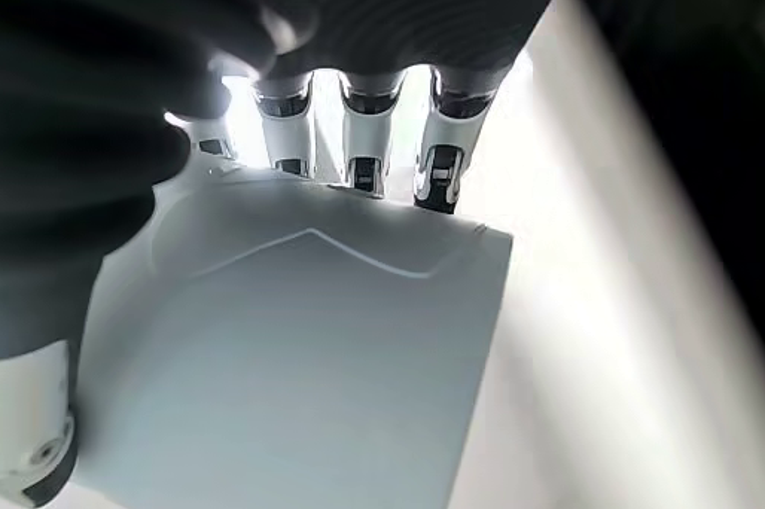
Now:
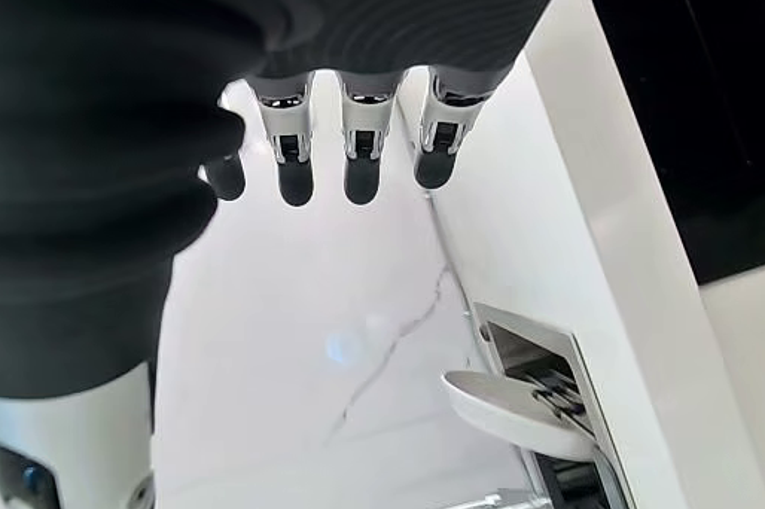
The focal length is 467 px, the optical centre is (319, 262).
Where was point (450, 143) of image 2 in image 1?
on the gripper
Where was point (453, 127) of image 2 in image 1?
on the gripper
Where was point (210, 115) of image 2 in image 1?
on the gripper
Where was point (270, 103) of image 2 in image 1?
on the gripper
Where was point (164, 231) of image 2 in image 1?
on the gripper
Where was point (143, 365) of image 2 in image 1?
on the gripper
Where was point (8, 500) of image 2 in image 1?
on the gripper
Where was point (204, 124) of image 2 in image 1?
on the gripper
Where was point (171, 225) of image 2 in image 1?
on the gripper
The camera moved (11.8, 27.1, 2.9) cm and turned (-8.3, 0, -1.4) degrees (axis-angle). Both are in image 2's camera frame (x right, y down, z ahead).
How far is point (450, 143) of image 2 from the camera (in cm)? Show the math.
In image 1: it moves with the camera, so can't triangulate
Depth by eye ≈ 16.6 cm
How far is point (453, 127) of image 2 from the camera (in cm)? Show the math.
In image 1: it moves with the camera, so can't triangulate
Depth by eye ≈ 15.7 cm
